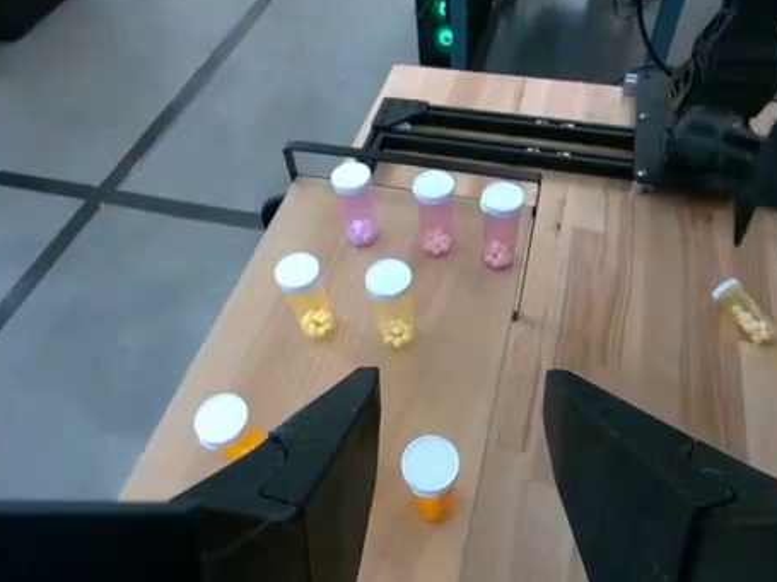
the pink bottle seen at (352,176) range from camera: 37 cm
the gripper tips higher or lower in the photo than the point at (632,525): higher
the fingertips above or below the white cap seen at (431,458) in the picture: above
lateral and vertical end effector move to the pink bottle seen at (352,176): 6 cm left and 1 cm up
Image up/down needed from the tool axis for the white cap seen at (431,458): down
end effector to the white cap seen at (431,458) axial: 12 cm
